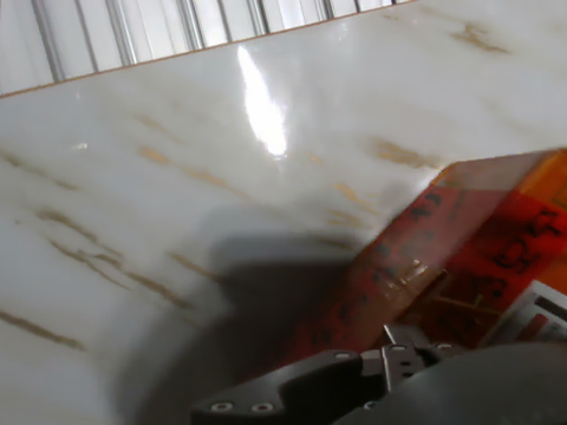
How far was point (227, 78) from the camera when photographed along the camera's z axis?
0.363 m

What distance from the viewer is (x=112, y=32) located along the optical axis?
35.9cm

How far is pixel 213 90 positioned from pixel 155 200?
8.4 cm

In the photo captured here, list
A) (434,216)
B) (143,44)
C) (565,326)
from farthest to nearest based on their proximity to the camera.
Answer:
1. (143,44)
2. (434,216)
3. (565,326)

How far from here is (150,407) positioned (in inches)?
14.77

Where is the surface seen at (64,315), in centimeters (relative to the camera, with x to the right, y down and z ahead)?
(-14.6, 6.9, 36.8)

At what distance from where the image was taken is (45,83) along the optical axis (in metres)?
0.359

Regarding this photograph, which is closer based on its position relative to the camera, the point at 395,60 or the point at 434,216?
the point at 434,216

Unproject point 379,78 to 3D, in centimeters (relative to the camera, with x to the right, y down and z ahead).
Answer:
(6.7, -9.3, 36.8)

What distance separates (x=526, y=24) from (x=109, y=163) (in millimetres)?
304

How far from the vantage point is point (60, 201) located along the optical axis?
0.362 m

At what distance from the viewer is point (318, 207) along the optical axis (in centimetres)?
37.2

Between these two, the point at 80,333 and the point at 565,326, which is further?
the point at 80,333

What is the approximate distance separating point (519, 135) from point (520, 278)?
0.616 feet

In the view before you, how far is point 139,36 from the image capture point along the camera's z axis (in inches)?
14.16

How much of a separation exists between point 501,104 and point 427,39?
7.0cm

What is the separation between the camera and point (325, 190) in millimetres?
371

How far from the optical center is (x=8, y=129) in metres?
0.358

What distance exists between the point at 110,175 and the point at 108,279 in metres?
0.070

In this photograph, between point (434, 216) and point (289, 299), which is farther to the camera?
point (289, 299)

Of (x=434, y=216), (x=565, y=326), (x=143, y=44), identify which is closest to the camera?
(x=565, y=326)

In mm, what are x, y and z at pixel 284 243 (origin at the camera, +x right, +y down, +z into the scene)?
(0, 22, 372)

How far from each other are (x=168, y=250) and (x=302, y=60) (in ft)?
0.521
